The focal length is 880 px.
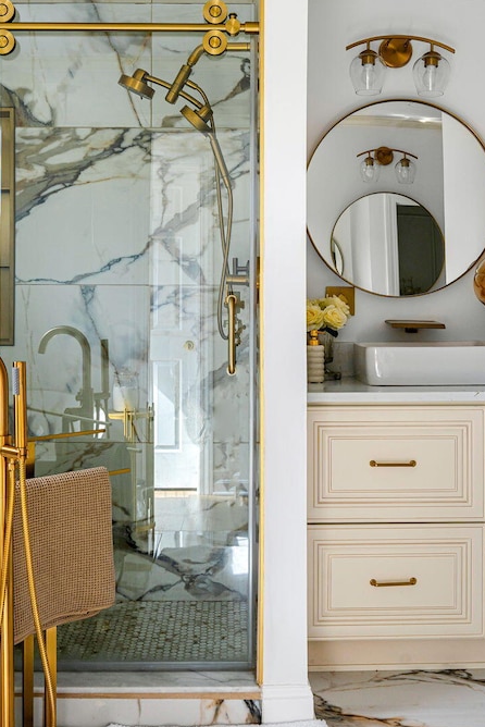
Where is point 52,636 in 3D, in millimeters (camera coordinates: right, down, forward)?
(-510, 731, 2415)

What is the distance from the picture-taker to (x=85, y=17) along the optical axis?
2532mm

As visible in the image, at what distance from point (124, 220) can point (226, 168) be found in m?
0.34

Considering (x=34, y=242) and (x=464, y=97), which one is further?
(x=464, y=97)

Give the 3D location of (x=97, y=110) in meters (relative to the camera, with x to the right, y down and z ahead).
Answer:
(-0.42, -0.73, 2.52)

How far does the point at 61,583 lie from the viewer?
2.26 meters

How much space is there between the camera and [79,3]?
8.32 ft

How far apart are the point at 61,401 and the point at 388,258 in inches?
58.2

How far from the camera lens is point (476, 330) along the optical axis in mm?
3487

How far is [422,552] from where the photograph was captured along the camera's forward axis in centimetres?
284

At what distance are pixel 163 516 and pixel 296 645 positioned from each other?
53 cm

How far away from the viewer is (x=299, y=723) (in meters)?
2.53

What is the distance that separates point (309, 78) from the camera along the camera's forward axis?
339 centimetres

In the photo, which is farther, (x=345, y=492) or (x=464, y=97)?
(x=464, y=97)

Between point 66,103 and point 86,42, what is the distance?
19cm

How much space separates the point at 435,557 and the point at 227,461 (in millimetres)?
778

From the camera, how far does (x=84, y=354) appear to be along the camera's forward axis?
8.47 ft

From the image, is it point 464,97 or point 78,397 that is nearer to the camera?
point 78,397

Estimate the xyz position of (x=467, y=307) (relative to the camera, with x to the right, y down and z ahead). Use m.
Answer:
(0.89, -0.22, 3.48)

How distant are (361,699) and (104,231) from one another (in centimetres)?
161

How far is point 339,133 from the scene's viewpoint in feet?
11.2
